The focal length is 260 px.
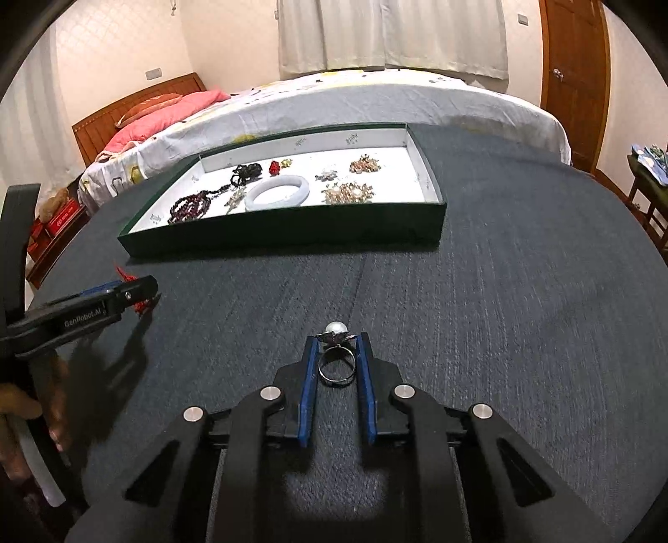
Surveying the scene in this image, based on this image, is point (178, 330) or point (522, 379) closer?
point (522, 379)

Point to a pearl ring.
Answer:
[336,355]

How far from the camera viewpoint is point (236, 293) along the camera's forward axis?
0.560ft

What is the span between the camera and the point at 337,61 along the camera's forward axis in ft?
4.30

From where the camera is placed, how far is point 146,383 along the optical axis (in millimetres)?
128

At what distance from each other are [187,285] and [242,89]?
226.6 cm

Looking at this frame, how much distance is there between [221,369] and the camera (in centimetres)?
13.2

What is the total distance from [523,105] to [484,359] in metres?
0.62

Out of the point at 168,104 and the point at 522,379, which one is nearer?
the point at 522,379

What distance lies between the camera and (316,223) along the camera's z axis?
175 millimetres

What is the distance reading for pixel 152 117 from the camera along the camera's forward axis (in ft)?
2.93

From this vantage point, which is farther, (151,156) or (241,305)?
(151,156)

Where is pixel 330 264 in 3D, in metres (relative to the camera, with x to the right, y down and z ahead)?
(-0.005, -0.011, 0.177)

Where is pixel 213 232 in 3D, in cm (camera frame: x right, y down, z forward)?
(-10.0, -3.9, 18.8)

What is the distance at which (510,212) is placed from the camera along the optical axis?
19.4 cm

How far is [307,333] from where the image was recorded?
143 millimetres

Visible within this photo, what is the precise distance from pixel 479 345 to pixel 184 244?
242 mm

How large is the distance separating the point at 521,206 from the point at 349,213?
182mm
